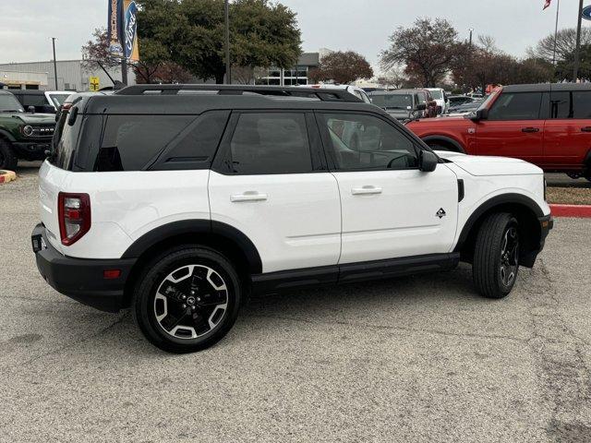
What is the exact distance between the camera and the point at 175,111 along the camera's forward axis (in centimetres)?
374

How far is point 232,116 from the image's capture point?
3.91m

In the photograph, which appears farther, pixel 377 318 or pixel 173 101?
pixel 377 318

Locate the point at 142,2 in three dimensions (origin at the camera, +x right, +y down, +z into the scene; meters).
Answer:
(-10.83, -15.54, 40.25)

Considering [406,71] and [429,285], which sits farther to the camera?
[406,71]

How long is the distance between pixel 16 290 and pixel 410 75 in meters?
59.3

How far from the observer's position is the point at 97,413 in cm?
312

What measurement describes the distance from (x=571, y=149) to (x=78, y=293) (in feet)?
28.1

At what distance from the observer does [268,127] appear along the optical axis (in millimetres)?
4012

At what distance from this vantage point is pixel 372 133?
450 cm

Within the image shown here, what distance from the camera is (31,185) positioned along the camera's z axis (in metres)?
11.5

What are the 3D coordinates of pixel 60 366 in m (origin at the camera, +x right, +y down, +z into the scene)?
(-1.52, 0.94, 3.67)

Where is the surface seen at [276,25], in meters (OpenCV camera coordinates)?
(-1.37, -14.25, 41.25)

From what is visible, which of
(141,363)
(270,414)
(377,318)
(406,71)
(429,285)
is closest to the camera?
(270,414)

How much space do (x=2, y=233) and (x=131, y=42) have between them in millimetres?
14412

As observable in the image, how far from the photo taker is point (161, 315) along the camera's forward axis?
3.73 m

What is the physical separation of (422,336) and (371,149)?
4.82 ft

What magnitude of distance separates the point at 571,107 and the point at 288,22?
34.8 metres

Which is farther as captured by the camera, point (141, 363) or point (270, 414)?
point (141, 363)

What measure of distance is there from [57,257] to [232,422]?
1.57 m

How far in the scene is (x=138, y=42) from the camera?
1511 inches

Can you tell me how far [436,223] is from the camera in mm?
4504

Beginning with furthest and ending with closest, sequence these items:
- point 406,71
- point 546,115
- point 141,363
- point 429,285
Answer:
point 406,71 > point 546,115 > point 429,285 > point 141,363
